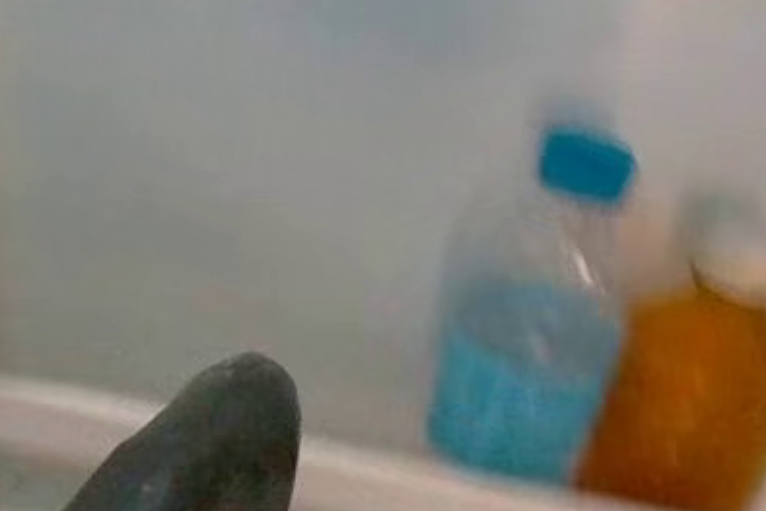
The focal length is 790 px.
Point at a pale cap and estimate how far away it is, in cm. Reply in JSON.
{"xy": [745, 271], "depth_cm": 26.2}
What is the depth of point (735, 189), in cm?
26.3
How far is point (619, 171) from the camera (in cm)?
23.7
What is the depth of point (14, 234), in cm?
29.2
